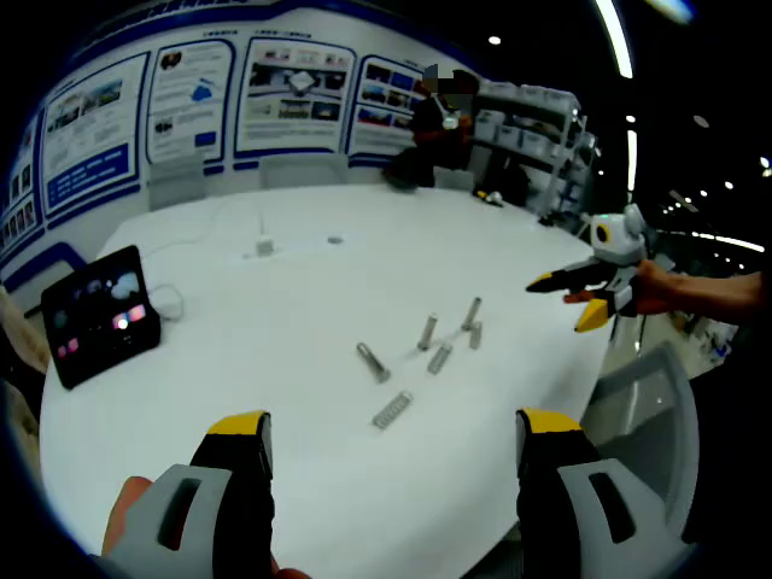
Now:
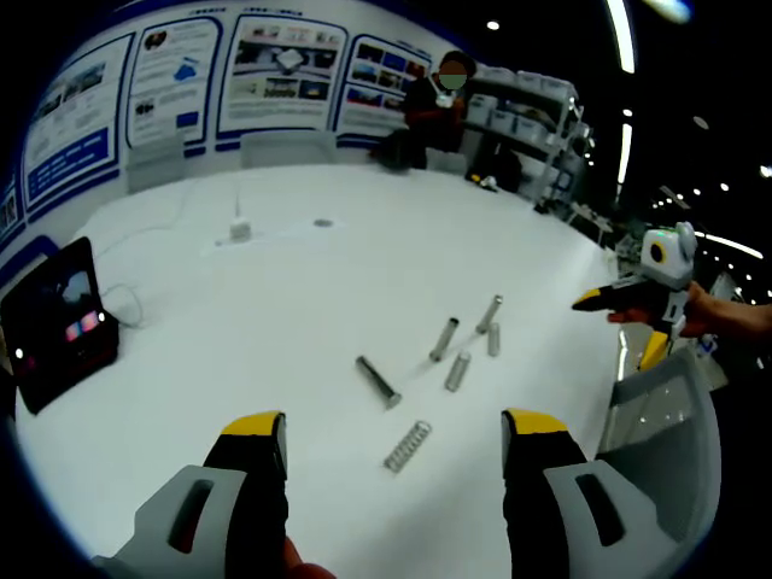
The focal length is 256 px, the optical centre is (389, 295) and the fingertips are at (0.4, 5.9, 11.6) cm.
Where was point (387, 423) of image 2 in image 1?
[377, 393]
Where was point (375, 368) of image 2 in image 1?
[371, 351]
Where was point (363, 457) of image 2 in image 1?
[357, 417]
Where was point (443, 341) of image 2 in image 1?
[426, 334]
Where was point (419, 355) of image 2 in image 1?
[410, 345]
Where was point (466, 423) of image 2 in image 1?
[445, 399]
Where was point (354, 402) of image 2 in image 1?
[352, 376]
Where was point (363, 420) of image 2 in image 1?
[357, 392]
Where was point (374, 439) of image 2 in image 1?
[365, 405]
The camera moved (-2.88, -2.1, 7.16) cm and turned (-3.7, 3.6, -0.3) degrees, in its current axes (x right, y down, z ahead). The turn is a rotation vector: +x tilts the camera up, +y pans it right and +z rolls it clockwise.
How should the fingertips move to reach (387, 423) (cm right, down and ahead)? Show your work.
Match in image 1: (377, 393)
Lens distortion: too large to triangulate
Depth by eye ≈ 20.5 cm
Right of the camera ≈ -0.2 cm
Down from the camera ≈ 11.3 cm
From the fingertips = (right, down, depth) − fingertips = (-0.2, 11.3, 20.5) − (0.4, 5.9, 11.6) = (-0.6, 5.4, 8.9) cm
Between the fingers? no
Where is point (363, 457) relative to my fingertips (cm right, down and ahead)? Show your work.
Match in image 1: (357, 417)
Lens distortion: too large to triangulate
Depth by eye ≈ 17.6 cm
Right of the camera ≈ -2.1 cm
Down from the camera ≈ 13.1 cm
From the fingertips = (right, down, depth) − fingertips = (-2.1, 13.1, 17.6) − (0.4, 5.9, 11.6) = (-2.5, 7.2, 6.0) cm
Between the fingers? no
